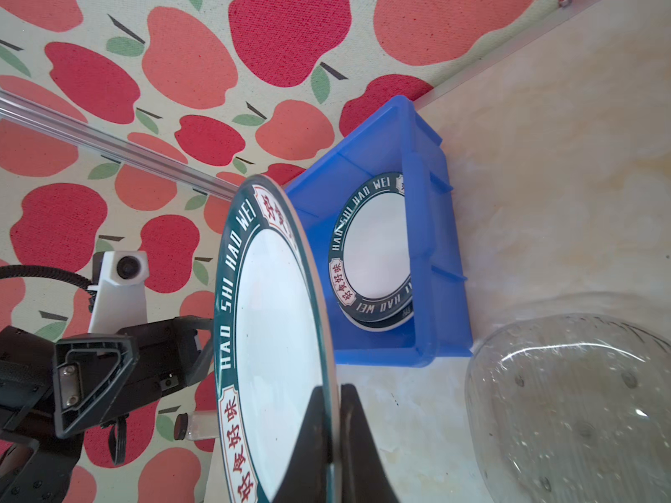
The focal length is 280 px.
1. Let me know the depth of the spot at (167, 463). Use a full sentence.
Measured from the camera, the spot at (167, 463) is 25.8 inches away.
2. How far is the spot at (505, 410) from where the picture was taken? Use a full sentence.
The spot at (505, 410) lies at roughly 9.4 inches from the camera.
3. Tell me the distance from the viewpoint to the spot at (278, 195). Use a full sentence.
The spot at (278, 195) is at a depth of 4.4 inches.
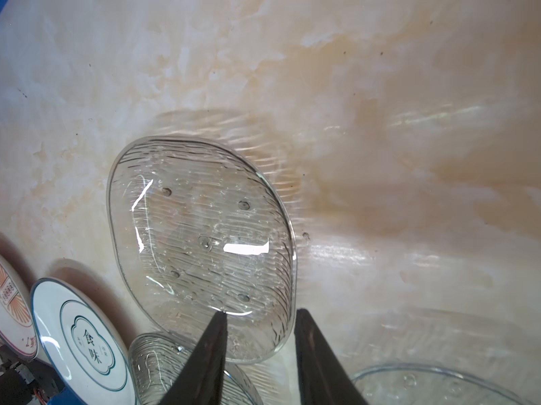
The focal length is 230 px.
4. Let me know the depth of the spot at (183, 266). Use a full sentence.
Measured from the camera, the spot at (183, 266) is 7.0 inches away.
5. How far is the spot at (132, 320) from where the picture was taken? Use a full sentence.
The spot at (132, 320) lies at roughly 9.1 inches from the camera.
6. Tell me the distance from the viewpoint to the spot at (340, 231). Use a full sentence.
The spot at (340, 231) is at a depth of 5.0 inches.
